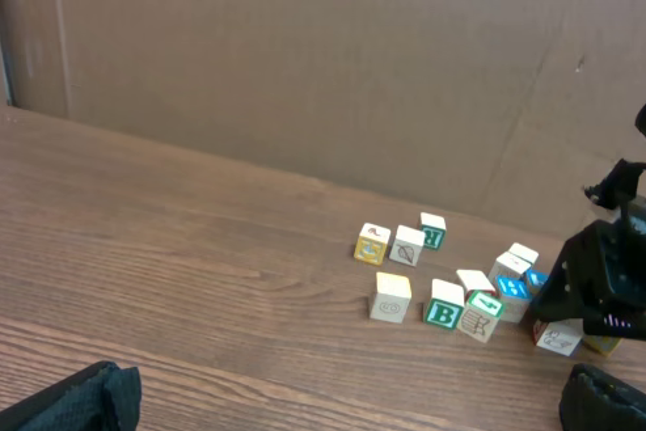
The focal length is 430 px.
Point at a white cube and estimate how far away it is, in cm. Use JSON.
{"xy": [406, 248], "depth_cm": 46.1}
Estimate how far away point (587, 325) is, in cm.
37.3
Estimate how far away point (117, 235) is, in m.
0.411
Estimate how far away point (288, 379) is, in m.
0.306
